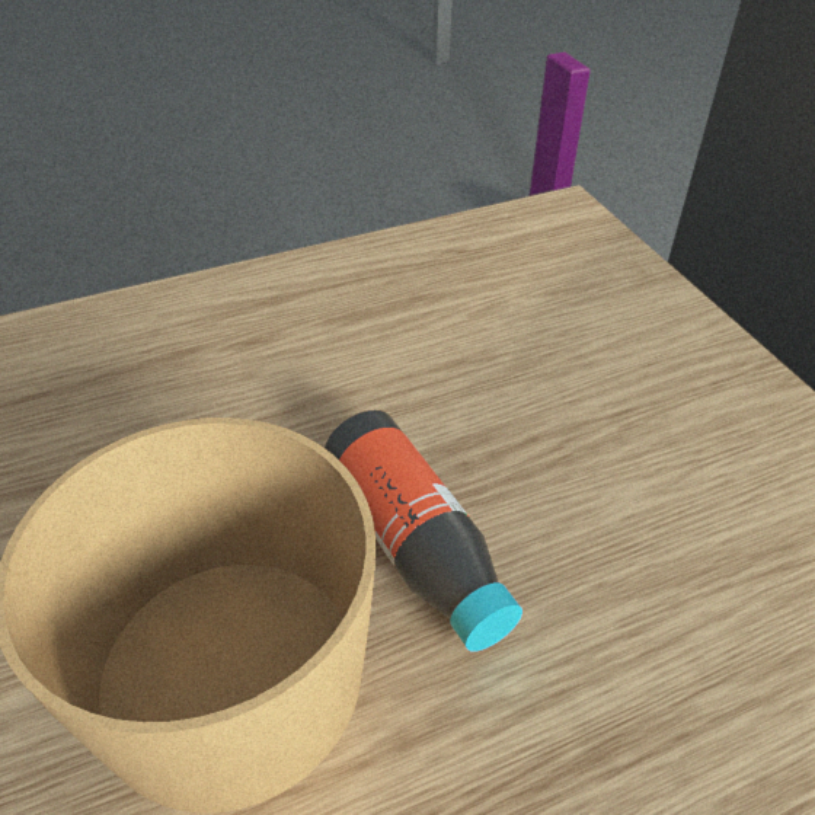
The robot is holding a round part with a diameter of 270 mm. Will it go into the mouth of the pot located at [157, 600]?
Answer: nope
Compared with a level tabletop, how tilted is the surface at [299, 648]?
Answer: 0°
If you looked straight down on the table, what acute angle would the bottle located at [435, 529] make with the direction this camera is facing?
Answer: 30°
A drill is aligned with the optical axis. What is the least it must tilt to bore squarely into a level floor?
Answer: 45°
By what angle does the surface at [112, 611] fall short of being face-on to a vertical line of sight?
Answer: 84°
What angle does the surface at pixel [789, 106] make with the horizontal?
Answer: 90°
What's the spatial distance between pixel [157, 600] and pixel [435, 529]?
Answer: 139 mm
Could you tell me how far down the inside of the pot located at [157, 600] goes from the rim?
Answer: 93 mm
